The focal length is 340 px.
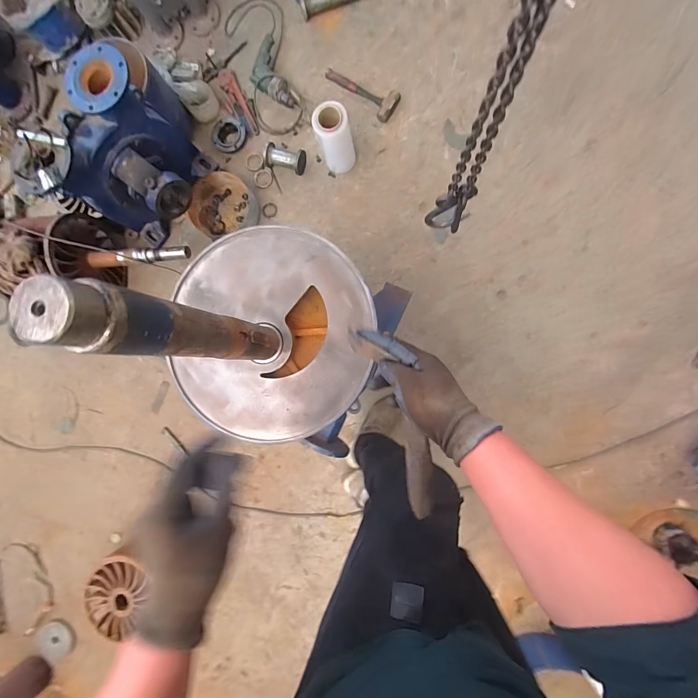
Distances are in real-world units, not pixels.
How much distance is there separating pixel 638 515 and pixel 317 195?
5.392 feet

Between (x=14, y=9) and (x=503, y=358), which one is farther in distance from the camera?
(x=14, y=9)

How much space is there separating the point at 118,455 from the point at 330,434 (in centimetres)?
105.1

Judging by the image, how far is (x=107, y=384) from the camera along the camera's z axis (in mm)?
1411

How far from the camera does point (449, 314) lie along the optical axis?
1317 mm

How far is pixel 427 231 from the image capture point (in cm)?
131.4

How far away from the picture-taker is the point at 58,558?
4.670 feet

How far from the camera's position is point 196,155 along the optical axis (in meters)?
1.37

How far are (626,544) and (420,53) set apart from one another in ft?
5.62

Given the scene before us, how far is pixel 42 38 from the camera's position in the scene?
4.886 feet

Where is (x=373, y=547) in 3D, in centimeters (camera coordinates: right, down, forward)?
(4.0, 31.8, 54.2)

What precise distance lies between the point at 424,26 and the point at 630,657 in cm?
186.2

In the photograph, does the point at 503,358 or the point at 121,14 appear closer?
the point at 503,358

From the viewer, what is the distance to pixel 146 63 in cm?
119.2

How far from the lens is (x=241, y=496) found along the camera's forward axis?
1.32 meters

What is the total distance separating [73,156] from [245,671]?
192.4 centimetres

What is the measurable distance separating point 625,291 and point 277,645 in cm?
185.8

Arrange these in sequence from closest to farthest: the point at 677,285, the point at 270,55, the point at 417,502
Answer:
the point at 417,502 → the point at 677,285 → the point at 270,55

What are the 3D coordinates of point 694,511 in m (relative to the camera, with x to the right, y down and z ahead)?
(1.171, 0.552, 1.148)

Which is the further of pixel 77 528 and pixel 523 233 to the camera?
pixel 77 528

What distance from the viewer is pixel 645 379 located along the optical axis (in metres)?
1.18

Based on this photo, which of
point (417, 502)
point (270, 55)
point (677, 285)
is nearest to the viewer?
point (417, 502)

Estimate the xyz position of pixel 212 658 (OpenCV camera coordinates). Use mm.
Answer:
(-536, 1213, 1328)
